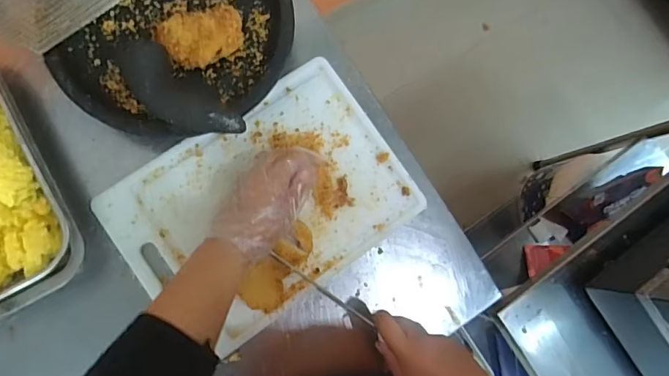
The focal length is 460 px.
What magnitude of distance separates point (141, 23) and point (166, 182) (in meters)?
0.20

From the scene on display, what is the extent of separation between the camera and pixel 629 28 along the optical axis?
5.693 ft

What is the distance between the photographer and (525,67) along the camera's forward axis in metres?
1.54

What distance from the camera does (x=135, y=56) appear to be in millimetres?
506

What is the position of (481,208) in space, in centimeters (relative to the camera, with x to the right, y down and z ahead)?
(58.9, 8.2, 185.5)

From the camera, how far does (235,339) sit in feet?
1.79

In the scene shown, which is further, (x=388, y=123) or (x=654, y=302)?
(x=388, y=123)

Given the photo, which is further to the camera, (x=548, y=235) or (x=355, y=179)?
(x=548, y=235)

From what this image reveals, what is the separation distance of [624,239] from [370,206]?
37.2 centimetres

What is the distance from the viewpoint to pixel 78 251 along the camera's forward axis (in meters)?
0.52

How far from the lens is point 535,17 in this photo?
146.9 centimetres

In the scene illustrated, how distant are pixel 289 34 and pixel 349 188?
0.20 m

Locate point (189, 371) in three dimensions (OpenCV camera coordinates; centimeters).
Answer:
(-13.0, 16.5, 42.0)

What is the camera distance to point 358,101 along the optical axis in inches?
23.99

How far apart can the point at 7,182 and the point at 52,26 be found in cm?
18.1

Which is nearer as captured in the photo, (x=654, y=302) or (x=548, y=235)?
(x=654, y=302)

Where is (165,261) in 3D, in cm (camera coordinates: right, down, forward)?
(-20.2, 8.7, 55.4)

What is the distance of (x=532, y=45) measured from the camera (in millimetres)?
1495

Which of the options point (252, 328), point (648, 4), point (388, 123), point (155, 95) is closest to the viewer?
point (155, 95)

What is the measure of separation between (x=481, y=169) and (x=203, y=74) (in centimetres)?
147.6

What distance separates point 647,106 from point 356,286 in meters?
1.73

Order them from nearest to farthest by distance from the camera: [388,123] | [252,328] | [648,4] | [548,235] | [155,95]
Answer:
[155,95] → [252,328] → [388,123] → [548,235] → [648,4]

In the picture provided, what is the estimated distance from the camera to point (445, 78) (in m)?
1.77
